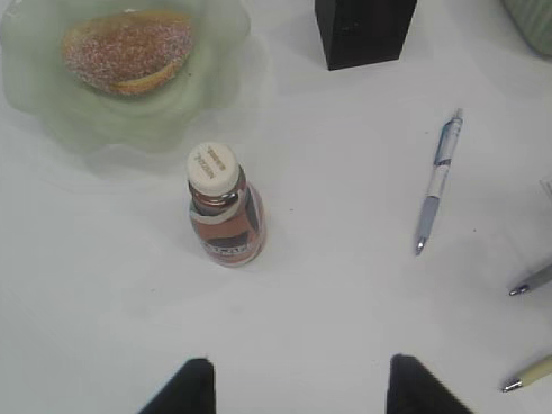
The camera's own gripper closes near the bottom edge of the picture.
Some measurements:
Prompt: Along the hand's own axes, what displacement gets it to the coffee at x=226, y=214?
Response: 4.8 centimetres to the left, 4.0 centimetres down, 26.2 centimetres forward.

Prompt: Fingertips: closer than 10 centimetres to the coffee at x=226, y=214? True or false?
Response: False.

